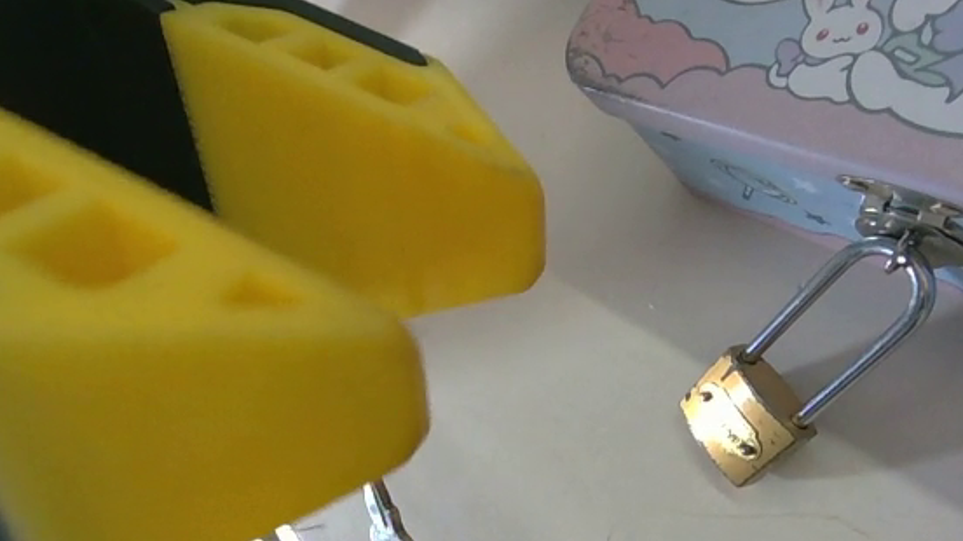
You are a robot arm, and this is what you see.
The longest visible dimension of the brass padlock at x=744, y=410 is 7.1 centimetres.
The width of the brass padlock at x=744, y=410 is 2.4 centimetres.
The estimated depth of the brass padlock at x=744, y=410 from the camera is 17.9 centimetres.
